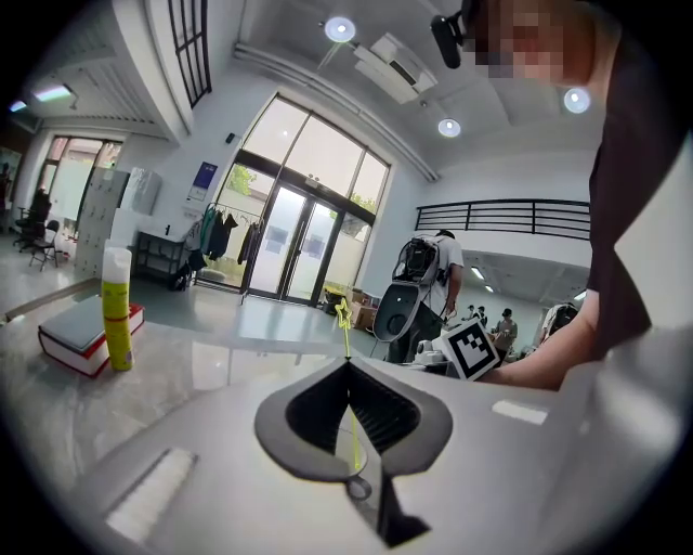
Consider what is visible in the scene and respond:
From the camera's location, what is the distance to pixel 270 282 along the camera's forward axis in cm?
321.9

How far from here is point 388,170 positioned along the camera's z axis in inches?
161.57

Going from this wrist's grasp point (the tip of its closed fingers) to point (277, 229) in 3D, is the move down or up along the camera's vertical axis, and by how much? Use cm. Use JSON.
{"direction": "up", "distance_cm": 99.6}

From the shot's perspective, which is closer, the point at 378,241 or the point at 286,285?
the point at 286,285

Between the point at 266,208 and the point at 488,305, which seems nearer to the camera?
the point at 266,208

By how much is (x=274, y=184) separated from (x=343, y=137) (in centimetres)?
221.5

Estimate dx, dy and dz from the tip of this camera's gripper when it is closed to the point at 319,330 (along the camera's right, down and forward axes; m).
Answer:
(-0.420, 0.835, 2.475)

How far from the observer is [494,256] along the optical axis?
9.108ft

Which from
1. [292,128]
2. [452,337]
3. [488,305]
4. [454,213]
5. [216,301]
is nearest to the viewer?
[452,337]

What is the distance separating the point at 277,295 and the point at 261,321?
1.22 meters

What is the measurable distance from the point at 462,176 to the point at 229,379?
220.17 inches

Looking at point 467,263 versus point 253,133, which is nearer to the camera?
point 253,133

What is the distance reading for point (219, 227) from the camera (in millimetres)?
2161

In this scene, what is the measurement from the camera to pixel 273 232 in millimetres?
3081

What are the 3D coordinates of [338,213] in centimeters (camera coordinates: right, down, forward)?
(-15.7, -146.0, 364.9)

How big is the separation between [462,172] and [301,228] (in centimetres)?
456.2

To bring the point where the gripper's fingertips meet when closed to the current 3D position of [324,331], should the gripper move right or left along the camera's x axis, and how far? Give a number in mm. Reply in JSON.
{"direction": "left", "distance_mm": 348}

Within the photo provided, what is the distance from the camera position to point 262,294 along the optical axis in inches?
125.06

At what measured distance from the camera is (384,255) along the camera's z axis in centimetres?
419.7

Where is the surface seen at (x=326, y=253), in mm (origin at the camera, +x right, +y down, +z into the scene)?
(-424, -517, 3666)

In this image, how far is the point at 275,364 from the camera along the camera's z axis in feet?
1.38

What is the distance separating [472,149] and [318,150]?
4.30m

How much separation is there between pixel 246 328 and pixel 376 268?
10.487 ft

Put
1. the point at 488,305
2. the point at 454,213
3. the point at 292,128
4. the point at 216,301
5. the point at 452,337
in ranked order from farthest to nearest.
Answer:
the point at 488,305 → the point at 454,213 → the point at 292,128 → the point at 216,301 → the point at 452,337

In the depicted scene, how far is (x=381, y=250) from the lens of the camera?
13.520 ft

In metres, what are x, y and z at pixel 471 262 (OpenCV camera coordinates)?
(3.373, -0.347, 3.729)

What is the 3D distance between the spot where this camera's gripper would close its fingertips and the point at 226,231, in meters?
3.02
